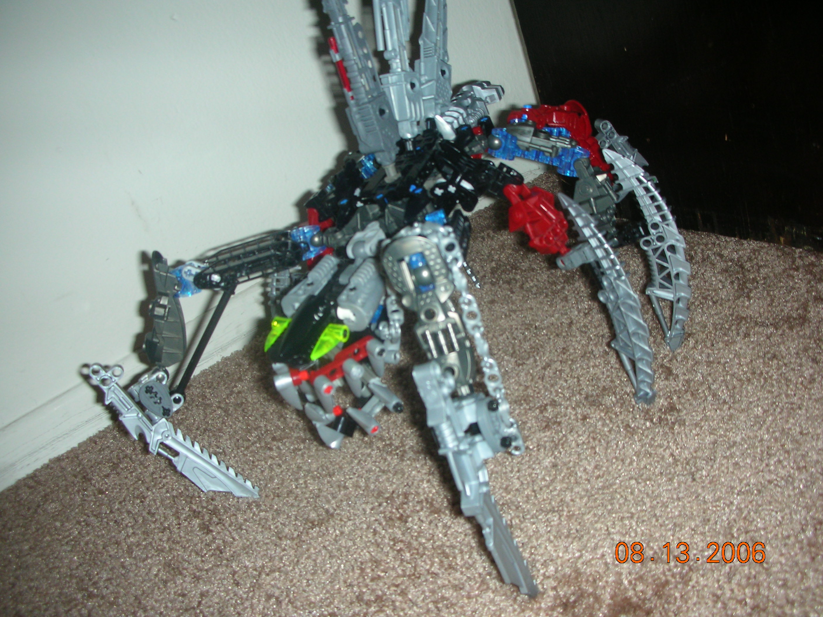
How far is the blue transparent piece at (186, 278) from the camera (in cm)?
47.8
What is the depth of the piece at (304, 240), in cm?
55.0
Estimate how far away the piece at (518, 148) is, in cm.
57.5
